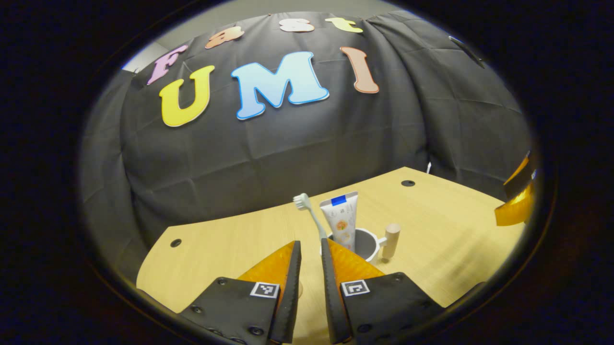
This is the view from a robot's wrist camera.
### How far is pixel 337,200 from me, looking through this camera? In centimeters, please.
Close to 18 centimeters.

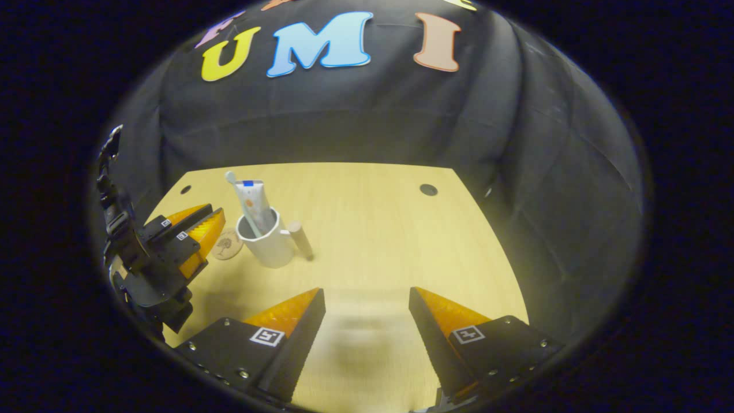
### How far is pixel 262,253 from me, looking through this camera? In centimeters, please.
Close to 26 centimeters.

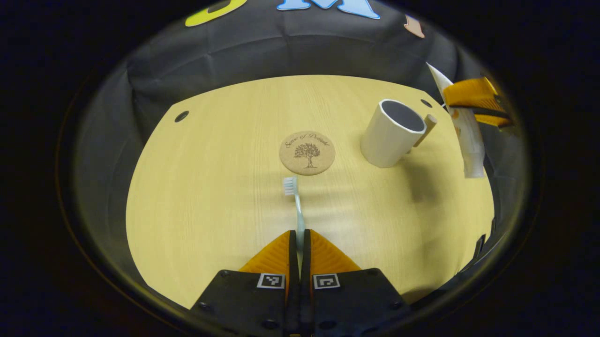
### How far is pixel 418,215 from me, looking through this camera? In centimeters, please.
Close to 18 centimeters.

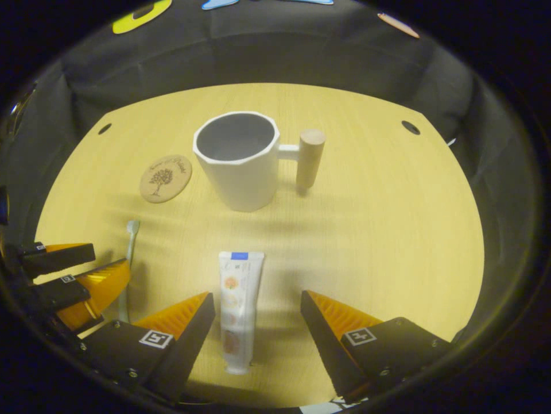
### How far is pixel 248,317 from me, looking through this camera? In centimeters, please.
Close to 16 centimeters.

